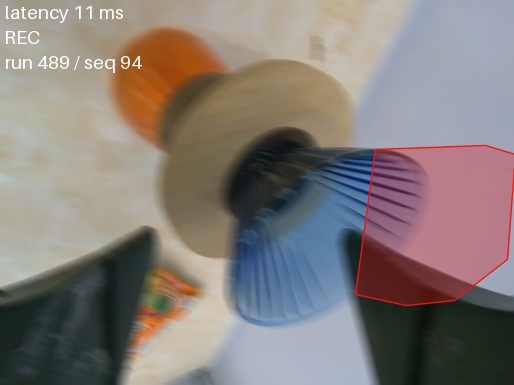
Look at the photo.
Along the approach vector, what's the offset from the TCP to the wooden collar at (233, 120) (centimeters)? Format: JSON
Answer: {"estimate_cm": 3.1}
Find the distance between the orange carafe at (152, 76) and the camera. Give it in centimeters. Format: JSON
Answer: {"estimate_cm": 19.9}
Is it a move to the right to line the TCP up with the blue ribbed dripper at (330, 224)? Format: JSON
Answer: {"estimate": true}
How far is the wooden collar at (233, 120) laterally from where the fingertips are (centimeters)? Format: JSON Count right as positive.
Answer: {"right_cm": -0.6}
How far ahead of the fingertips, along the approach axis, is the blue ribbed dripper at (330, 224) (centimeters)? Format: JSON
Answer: {"estimate_cm": 1.6}
